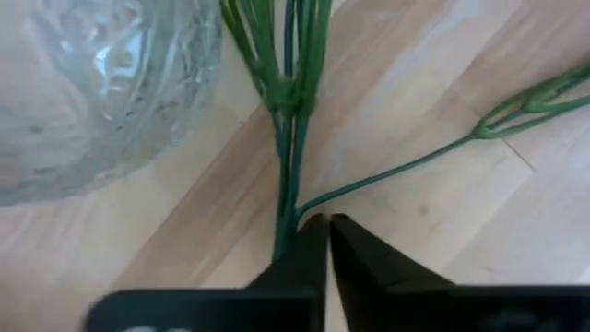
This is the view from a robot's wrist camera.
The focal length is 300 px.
What is the depth value of the spot at <445, 235>?
A. 21.2 cm
B. 10.7 cm
C. 2.7 cm
D. 5.4 cm
B
How far is the spot at <352, 62> from where the picture was taken?
A. 9.8 cm
B. 5.7 cm
A
Does the spot at <246, 74> sit beyond the 7 cm mark from the camera?
A. No
B. Yes
B
From this vantage point, how far off is the spot at <262, 243>?
A. 10.5 cm
B. 18.2 cm
A
distance camera the spot at <338, 208>
A. 10.5 cm
B. 39.4 cm
C. 20.4 cm
A
Give me the depth of the spot at <284, 66>.
A. 9.9 cm
B. 15.6 cm
A
